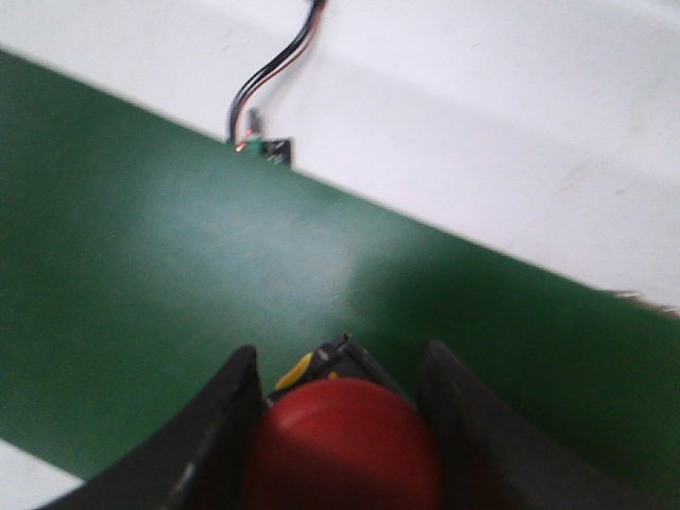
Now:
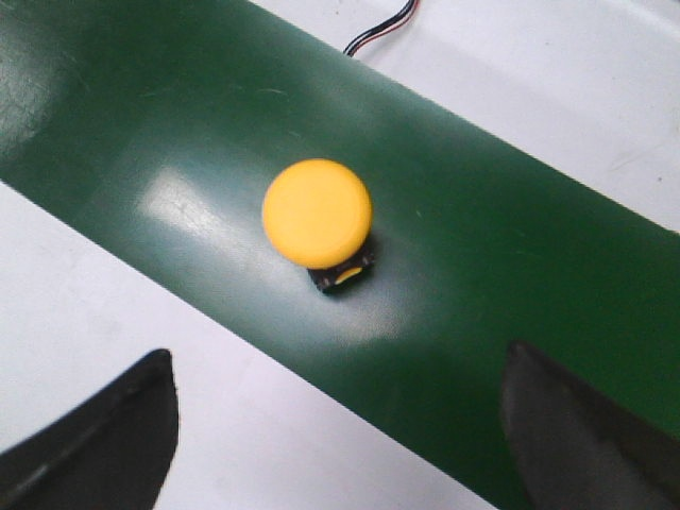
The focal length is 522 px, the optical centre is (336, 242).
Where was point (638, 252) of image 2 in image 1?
[589, 325]
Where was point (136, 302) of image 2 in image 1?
hidden
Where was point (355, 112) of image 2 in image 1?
[238, 199]
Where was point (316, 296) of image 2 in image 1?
hidden
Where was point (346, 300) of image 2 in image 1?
hidden
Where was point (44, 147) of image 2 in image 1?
out of view
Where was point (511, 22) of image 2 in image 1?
[429, 26]
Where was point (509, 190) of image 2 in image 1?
[429, 270]
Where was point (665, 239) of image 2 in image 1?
[621, 305]
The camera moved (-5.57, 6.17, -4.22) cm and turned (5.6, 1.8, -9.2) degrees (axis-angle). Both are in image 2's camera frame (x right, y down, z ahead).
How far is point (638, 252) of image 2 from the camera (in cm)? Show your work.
Match in image 1: (589, 325)
Lens distortion: small
Without the rotation = (589, 325) rotated by (-5.6, -1.8, 9.2) degrees = (554, 415)
Disparity in y = 415 - 252 = 163 px
Pixels from centre = 415 - 242 = 173 px
Depth = (focal length · move down - pixels from centre · move ahead) / disparity = (522 · 6.17 - 173 · (-4.22)) / 163 = (3220.74 - (-730.06)) / 163 = 3950.8 / 163 = 24.2 cm
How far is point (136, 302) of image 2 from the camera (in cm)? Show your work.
Match in image 1: hidden, so can't triangulate
Depth ≈ 31.9 cm
